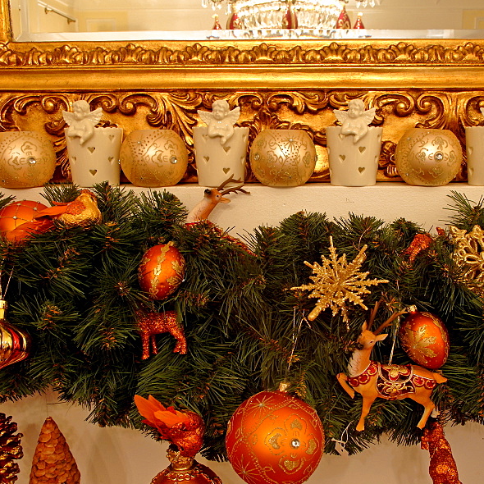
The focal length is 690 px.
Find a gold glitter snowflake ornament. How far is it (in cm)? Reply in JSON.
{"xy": [338, 283], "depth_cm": 69.2}
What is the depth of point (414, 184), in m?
0.829
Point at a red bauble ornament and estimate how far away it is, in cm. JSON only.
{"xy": [274, 440], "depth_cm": 65.7}
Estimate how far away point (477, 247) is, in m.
0.728
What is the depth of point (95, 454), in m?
0.930
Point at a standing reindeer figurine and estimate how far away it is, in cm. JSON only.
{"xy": [386, 375], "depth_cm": 70.9}
